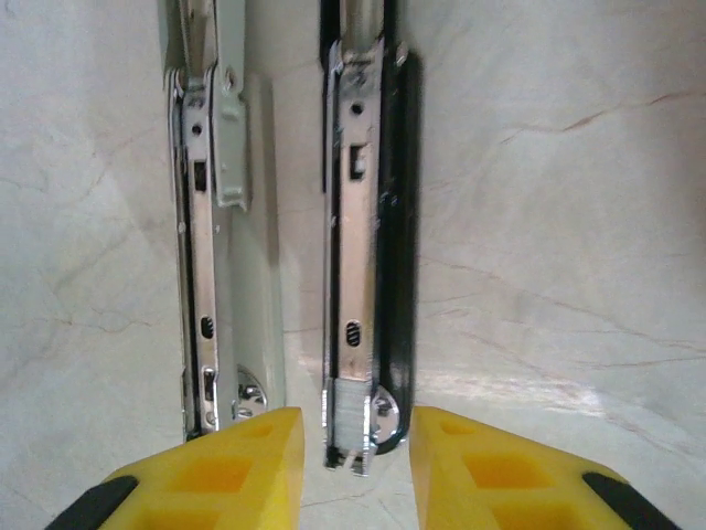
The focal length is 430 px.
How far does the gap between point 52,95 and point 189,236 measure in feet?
0.36

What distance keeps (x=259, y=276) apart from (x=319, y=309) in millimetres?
28

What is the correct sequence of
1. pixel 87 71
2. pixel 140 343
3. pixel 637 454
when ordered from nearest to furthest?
1. pixel 637 454
2. pixel 87 71
3. pixel 140 343

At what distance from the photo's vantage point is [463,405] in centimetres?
16.7

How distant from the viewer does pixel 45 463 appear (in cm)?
25.3

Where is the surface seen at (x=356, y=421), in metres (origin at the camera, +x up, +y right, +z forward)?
(-0.053, 0.003, 0.149)

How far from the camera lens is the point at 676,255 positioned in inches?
5.32

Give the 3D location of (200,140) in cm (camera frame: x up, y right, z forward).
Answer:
(4.3, -5.0, 14.7)

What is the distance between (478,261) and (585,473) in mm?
98

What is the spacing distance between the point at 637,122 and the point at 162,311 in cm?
20.0

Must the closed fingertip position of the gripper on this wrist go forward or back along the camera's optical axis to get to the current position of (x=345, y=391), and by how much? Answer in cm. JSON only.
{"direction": "forward", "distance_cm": 5.5}

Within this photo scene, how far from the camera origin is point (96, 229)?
0.668 feet

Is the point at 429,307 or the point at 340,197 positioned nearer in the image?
the point at 340,197

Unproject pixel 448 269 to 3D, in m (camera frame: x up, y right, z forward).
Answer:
(-0.001, 0.037, 0.158)

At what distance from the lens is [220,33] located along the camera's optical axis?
0.450 ft

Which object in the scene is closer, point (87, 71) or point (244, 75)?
point (244, 75)

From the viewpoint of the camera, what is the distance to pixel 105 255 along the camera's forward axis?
20.5cm

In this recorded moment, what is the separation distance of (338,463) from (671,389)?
0.378 ft

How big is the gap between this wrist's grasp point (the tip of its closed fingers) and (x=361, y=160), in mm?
77

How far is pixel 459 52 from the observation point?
141 mm

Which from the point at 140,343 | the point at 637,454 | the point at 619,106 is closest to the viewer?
the point at 619,106

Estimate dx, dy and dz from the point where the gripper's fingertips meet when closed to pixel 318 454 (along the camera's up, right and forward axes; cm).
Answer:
(-4.9, -1.5, 10.0)

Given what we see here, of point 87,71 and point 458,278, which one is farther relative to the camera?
point 87,71

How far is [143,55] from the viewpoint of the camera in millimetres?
176

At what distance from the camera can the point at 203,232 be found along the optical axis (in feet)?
0.50

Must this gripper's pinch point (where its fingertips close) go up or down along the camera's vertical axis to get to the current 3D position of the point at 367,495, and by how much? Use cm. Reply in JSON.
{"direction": "down", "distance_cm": 6.5}

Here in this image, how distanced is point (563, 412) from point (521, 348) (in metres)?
0.03
